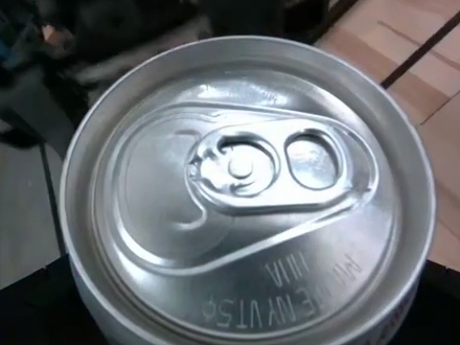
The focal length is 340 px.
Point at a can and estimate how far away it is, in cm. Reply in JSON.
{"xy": [247, 184], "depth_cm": 6.5}
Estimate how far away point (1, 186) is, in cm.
358.0
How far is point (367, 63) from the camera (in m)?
0.606
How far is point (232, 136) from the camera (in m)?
0.068
